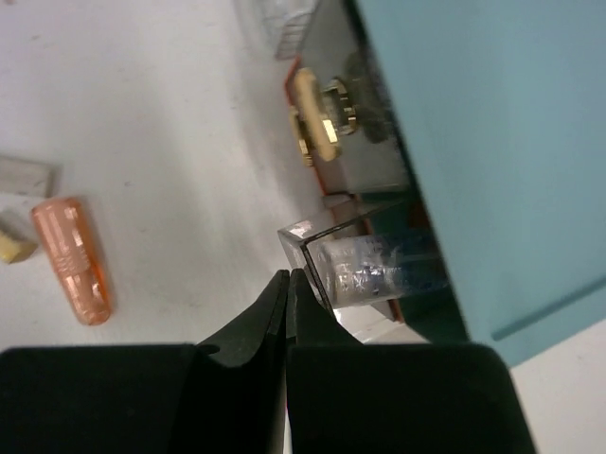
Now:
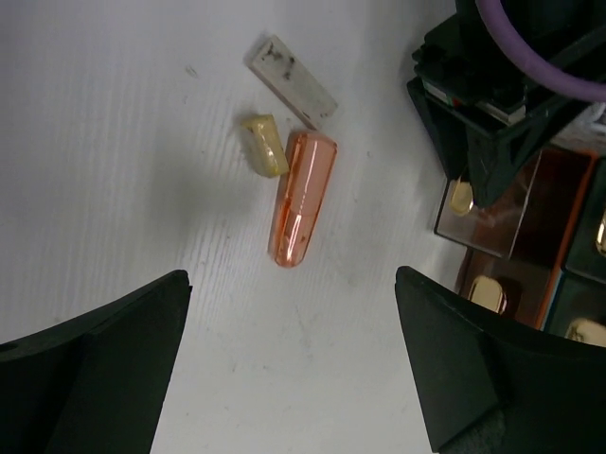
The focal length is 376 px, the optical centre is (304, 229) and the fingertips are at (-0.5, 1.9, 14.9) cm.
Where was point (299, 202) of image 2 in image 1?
[64, 267]
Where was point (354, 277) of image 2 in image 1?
[193, 298]
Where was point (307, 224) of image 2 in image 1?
[90, 279]
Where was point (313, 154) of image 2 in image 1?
[50, 221]
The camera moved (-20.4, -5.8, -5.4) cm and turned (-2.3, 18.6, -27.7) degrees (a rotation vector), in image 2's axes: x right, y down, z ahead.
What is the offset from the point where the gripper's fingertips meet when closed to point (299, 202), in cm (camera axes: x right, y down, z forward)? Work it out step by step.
Same point in image 1: (64, 267)
Lens distortion: small
With the camera's turn undone = (64, 267) rotated by (2.3, -18.6, 27.7) degrees = (-140, 71)
Parallax in x = -140 − 299 = -439 px
Pixels from centre = -140 − 304 = -444 px
Depth = (focal length × move right − pixels from centre × move ahead) ÷ parallax = (376 × (-20.4) − (-444) × (-5.4)) ÷ (-439) = (-7670.4 − 2397.6) ÷ (-439) = -10068 ÷ (-439) = 22.9 cm
Right of the camera = (x − centre x) × depth ÷ focal length = (299 − 304) × 22.9 ÷ 376 = -0.3 cm
Down from the camera = (y − centre y) × depth ÷ focal length = (202 − 229) × 22.9 ÷ 376 = -1.6 cm
From the fingertips = (right, down, depth) − fingertips = (-0.3, -1.6, 22.9) − (-0.5, 1.9, 14.9) = (0.2, -3.5, 8.0) cm
Between the fingers? no
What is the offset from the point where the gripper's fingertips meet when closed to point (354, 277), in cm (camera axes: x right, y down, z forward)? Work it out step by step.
Same point in image 1: (193, 298)
Lens distortion: small
With the camera's turn undone = (193, 298) rotated by (2.3, -18.6, 27.7) degrees = (25, 192)
Parallax in x = 25 − 354 = -329 px
Pixels from centre = 25 − 304 = -279 px
Depth = (focal length × move right − pixels from centre × move ahead) ÷ parallax = (376 × (-20.4) − (-279) × (-5.4)) ÷ (-329) = (-7670.4 − 1506.6) ÷ (-329) = -9177 ÷ (-329) = 27.9 cm
Right of the camera = (x − centre x) × depth ÷ focal length = (354 − 304) × 27.9 ÷ 376 = 3.7 cm
Down from the camera = (y − centre y) × depth ÷ focal length = (277 − 229) × 27.9 ÷ 376 = 3.6 cm
From the fingertips = (right, down, depth) − fingertips = (3.7, 3.6, 27.9) − (-0.5, 1.9, 14.9) = (4.2, 1.7, 13.0) cm
Between the fingers? no
